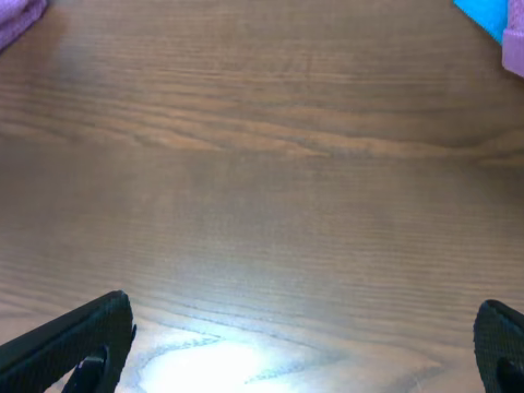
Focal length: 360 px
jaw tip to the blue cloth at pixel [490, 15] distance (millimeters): 378
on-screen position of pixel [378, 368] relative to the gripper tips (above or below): below
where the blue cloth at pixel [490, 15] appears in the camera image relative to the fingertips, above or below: above
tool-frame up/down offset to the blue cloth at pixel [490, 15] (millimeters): 88 up
